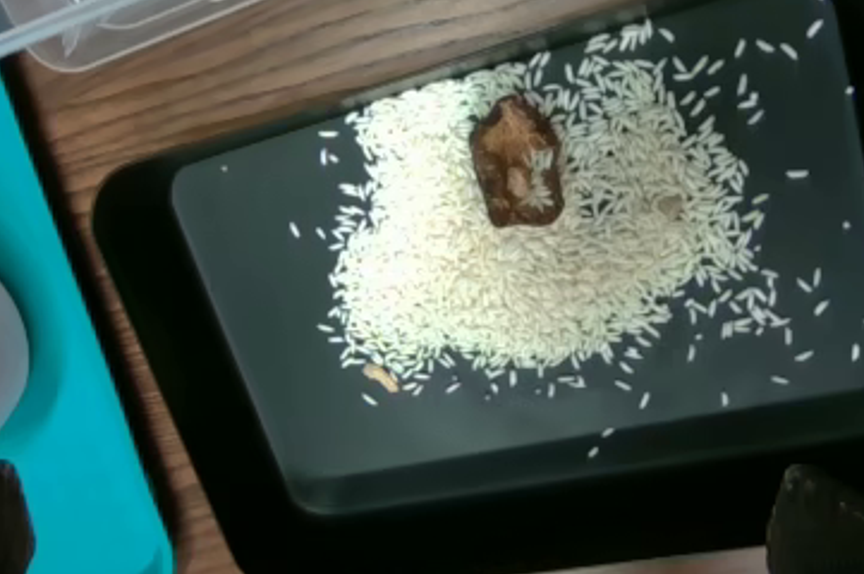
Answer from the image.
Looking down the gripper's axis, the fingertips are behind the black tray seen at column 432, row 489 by 18.0 centimeters.
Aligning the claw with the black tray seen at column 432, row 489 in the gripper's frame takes 1.4 centimeters right and 16.8 centimeters down.
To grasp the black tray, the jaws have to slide right.
